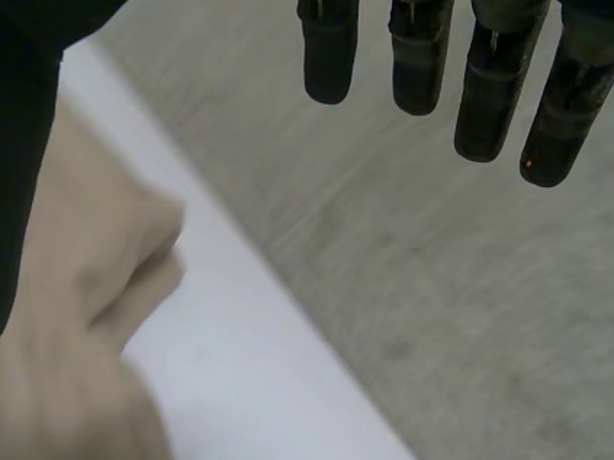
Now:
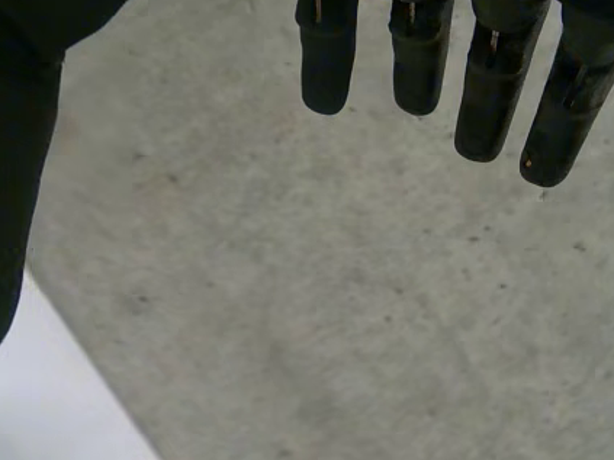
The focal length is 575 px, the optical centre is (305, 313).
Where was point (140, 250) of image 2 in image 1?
[397, 309]
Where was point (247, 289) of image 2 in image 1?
[485, 333]
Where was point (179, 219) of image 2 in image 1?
[425, 283]
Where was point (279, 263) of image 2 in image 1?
[510, 310]
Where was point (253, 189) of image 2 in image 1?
[483, 253]
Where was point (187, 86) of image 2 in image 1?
[423, 180]
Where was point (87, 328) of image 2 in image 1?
[362, 370]
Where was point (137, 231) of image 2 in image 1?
[393, 295]
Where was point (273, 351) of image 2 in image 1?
[511, 382]
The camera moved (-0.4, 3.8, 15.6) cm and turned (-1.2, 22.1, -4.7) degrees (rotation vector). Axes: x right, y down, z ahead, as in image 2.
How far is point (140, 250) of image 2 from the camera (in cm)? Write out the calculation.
Match in image 1: (397, 309)
Lens distortion: small
Corrected for the turn = (397, 309) rotated by (1.2, -22.1, 4.7) degrees = (173, 295)
Disparity in y = 295 − 250 = 45 px
Pixels from centre = 295 − 313 = -18 px
Depth = (focal length × move down − pixels from centre × move ahead) / disparity = (575 × 3.8 − (-18) × 15.6) / 45 = (2185 − (-280.8)) / 45 = 2465.8 / 45 = 54.8 cm
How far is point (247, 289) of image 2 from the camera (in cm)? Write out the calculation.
Match in image 1: (485, 333)
Lens distortion: small
Corrected for the turn = (485, 333) rotated by (1.2, -22.1, 4.7) degrees = (256, 325)
Disparity in y = 325 − 289 = 36 px
Pixels from centre = 325 − 313 = 12 px
Depth = (focal length × move down − pixels from centre × move ahead) / disparity = (575 × 3.8 − 12 × 15.6) / 36 = (2185 − 187.2) / 36 = 1997.8 / 36 = 55.5 cm
